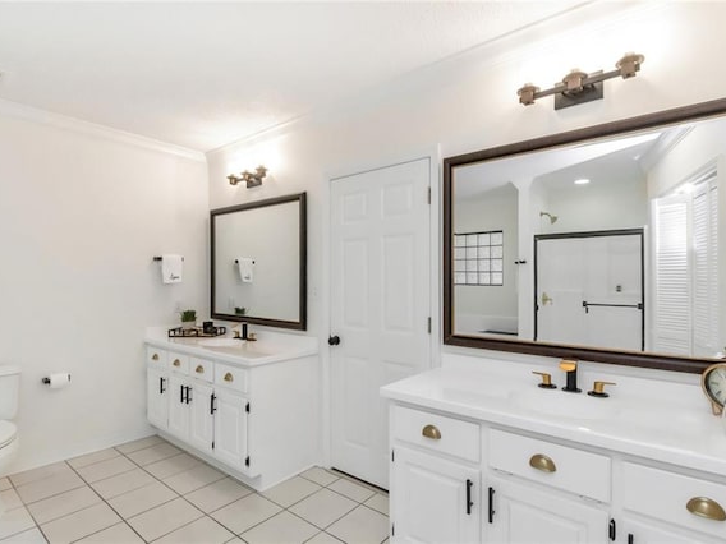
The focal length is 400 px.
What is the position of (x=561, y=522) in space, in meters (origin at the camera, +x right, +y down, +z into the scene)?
(0.67, 0.84, 1.33)

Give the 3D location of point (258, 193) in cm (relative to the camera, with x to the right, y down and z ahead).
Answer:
(-87, -66, 342)

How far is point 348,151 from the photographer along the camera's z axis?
2755 mm

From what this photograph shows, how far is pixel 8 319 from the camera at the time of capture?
285 cm

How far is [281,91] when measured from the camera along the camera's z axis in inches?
103

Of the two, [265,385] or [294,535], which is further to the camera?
[265,385]

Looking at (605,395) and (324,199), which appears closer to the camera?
(605,395)

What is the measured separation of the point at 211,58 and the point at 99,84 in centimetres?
88

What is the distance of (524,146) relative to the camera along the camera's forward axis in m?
1.97

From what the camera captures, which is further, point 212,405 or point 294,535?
point 212,405

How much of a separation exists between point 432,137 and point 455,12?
0.66 m

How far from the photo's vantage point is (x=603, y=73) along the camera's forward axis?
5.50ft

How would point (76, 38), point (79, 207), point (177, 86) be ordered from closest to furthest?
point (76, 38)
point (177, 86)
point (79, 207)

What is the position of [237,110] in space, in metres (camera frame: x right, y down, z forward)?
(-0.88, -1.14, 2.90)

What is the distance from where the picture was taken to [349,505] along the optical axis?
93.3 inches

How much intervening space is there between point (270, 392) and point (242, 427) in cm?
26

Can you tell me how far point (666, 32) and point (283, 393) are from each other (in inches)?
108

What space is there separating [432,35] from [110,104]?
7.31 feet

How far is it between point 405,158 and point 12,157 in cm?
269

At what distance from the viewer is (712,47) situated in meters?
1.50

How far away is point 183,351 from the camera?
10.0 ft

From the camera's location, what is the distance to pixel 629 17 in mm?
1670

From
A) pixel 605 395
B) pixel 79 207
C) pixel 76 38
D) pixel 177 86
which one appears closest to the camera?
pixel 605 395
